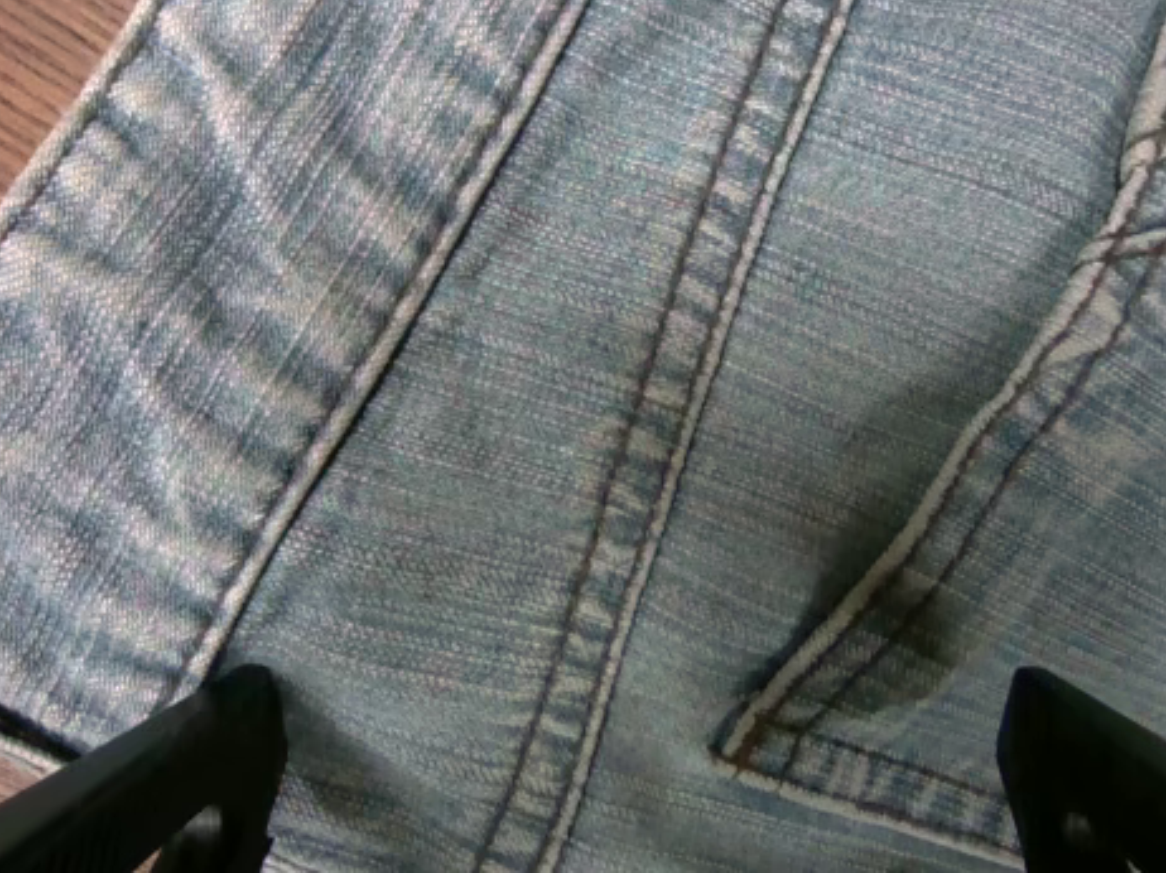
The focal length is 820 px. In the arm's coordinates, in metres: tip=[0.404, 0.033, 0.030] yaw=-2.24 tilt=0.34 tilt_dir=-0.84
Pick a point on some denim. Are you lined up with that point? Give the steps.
Denim: pixel (649, 359)
Where the gripper would land: (629, 610)
Error right in the image ≈ 0.003 m
Error up in the image ≈ 0.039 m
Image right, in the arm's axes = (cos(yaw), sin(yaw)) = (cos(-2.24), sin(-2.24)) = (-0.620, -0.784)
Image up, in the arm's axes = (-sin(yaw), cos(yaw)) = (0.784, -0.620)
Move = error right × image right + error up × image up = 0.003 × (-0.620, -0.784) + 0.039 × (0.784, -0.620) = (0.029, -0.027) m
Goal = tip + move = (0.404, 0.033) + (0.029, -0.027) = (0.433, 0.006) m
Length of the move = √(0.029² + (-0.027)²) = 0.040 m
Lined up (within 0.02 m)? 0.040 ≥ 0.02, so no
